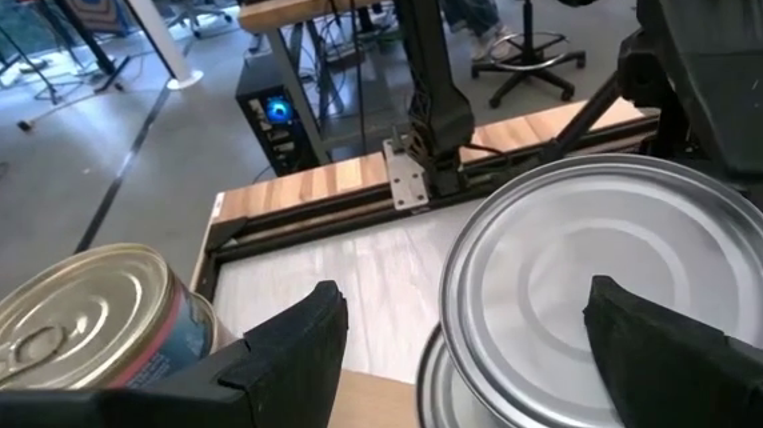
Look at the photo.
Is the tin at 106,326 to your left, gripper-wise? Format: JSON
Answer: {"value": true}
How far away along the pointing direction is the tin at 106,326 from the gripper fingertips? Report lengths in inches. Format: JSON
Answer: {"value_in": 2.2}
